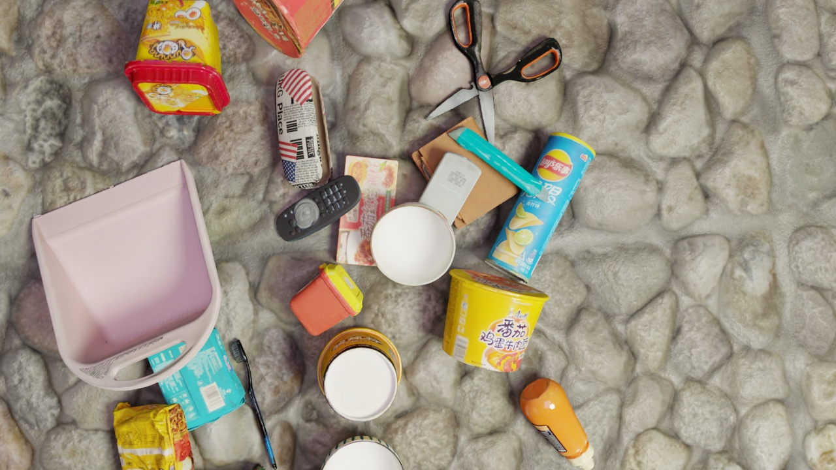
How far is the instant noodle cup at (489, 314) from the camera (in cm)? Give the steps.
Edge pixels: (449, 274), (548, 297)
True size across the line of sight ≈ 13.9 cm
Size in the image = sqrt((548 - 449)^2 + (297 - 274)^2) = 102 px
Focal length ≈ 600 px
Distance = focal length * true size / size in the image = 600 * 13.9 / 102 = 81.8 cm
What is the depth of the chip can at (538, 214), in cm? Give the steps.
Edge pixels: (576, 137), (506, 271)
True size across the line of sight ≈ 21.6 cm
Size in the image = sqrt((576 - 506)^2 + (271 - 137)^2) = 151 px
Distance = focal length * true size / size in the image = 600 * 21.6 / 151 = 85.8 cm
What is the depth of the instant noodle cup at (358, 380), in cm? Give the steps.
Edge pixels: (358, 327), (358, 421)
True size across the line of sight ≈ 12.6 cm
Size in the image = 421 - 327 = 94 px
Distance = focal length * true size / size in the image = 600 * 12.6 / 94 = 80.4 cm
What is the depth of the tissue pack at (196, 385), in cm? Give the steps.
Edge pixels: (181, 342), (216, 420)
True size across the line of sight ≈ 11.5 cm
Size in the image = sqrt((216 - 181)^2 + (420 - 342)^2) = 85 px
Distance = focal length * true size / size in the image = 600 * 11.5 / 85 = 81.2 cm
